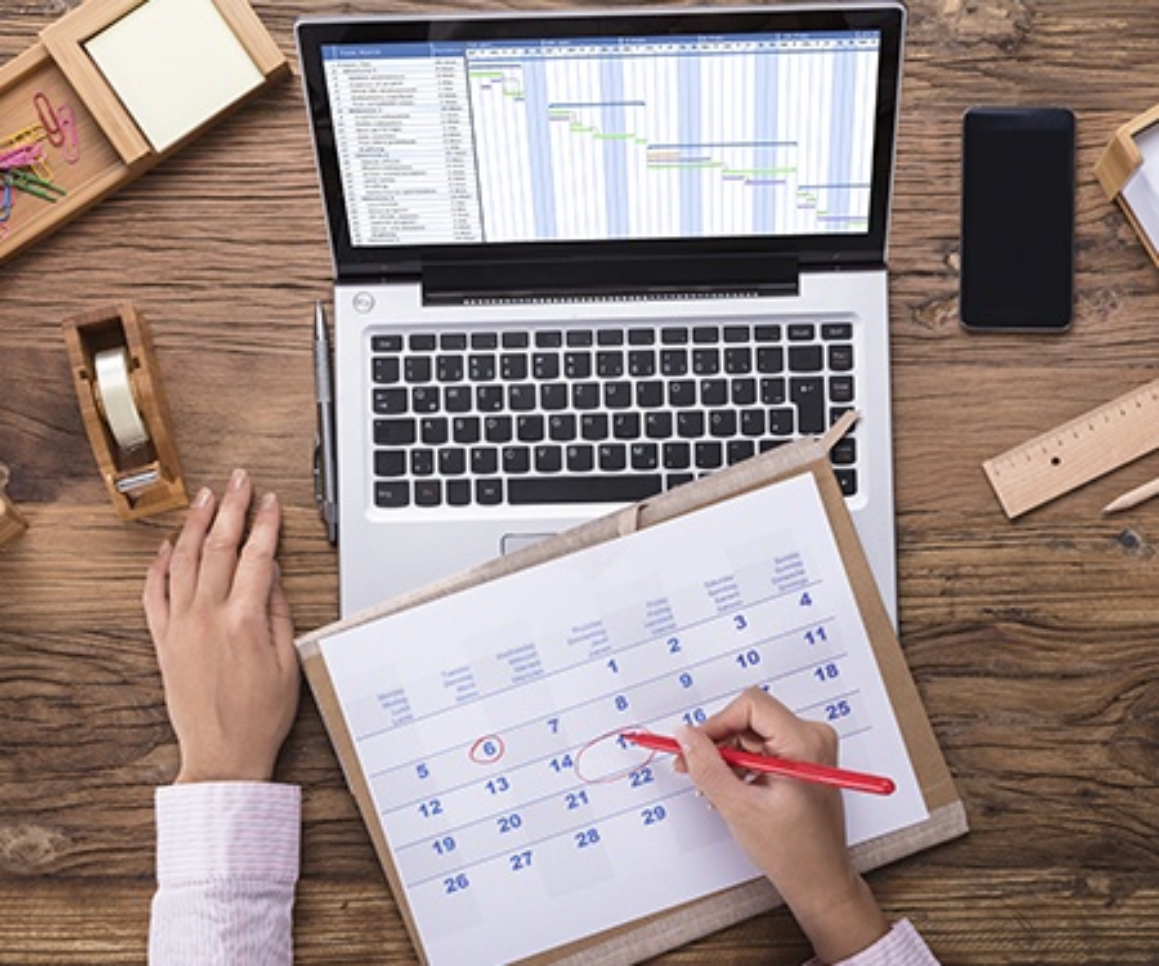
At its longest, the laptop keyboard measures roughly one foot.
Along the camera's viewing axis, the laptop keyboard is five feet out.
